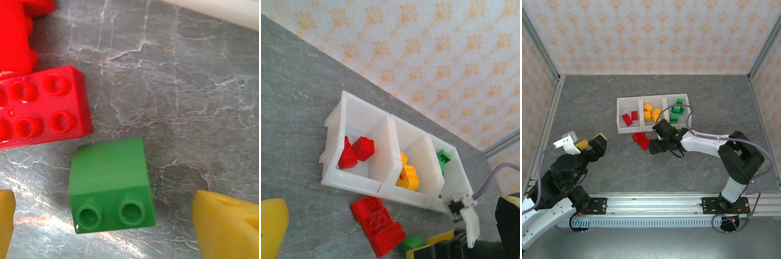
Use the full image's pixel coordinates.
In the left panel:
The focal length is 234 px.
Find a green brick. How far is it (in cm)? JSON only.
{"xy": [110, 184], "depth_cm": 8.8}
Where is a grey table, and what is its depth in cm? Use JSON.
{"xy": [196, 116], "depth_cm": 11.0}
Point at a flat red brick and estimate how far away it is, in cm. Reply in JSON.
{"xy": [18, 116], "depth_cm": 10.3}
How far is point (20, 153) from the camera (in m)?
0.12
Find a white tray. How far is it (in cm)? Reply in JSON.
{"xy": [208, 4], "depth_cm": 8.2}
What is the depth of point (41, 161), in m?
0.12
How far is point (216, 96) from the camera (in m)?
0.11
